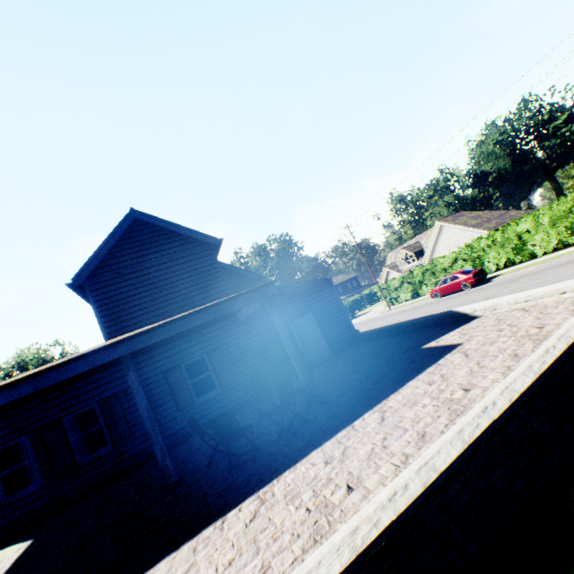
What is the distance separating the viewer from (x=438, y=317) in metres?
9.73

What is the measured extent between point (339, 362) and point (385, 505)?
8700mm

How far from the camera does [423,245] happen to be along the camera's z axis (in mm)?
45219

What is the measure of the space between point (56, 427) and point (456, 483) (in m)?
11.9

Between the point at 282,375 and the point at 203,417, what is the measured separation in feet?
11.8

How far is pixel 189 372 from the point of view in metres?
11.7

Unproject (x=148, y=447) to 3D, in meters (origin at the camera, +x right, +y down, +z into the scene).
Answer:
(-4.98, 5.75, 10.30)

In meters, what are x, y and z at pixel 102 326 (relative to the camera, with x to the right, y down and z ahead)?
(-6.97, 1.51, 10.86)

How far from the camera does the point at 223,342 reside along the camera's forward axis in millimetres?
12219

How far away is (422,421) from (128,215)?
12366 millimetres

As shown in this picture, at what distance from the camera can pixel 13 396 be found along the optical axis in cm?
565

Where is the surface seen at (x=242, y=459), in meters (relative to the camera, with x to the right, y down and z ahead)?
(-0.94, 3.66, 6.09)

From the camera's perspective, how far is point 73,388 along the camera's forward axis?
10047mm

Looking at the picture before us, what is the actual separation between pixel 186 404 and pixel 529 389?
1073 centimetres

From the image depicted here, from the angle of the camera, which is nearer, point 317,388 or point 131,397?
point 317,388

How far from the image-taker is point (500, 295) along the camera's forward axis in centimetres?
1652

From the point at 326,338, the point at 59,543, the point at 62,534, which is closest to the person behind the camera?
the point at 59,543

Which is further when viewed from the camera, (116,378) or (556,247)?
(556,247)

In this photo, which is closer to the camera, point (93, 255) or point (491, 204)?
point (93, 255)

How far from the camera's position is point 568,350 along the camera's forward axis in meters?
3.90

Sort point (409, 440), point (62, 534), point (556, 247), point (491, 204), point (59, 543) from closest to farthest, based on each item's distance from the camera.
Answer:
point (409, 440)
point (59, 543)
point (62, 534)
point (556, 247)
point (491, 204)

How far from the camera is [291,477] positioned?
445cm

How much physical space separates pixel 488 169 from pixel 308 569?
89.9 meters
